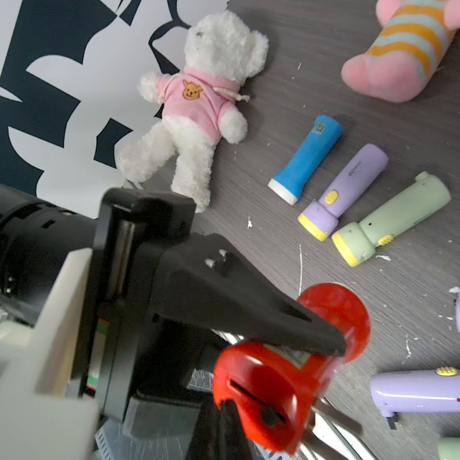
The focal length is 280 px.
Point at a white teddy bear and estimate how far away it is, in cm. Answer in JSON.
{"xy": [224, 50], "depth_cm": 43.9}
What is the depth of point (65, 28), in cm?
48.9
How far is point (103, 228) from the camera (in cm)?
10.1
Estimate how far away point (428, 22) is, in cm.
28.3
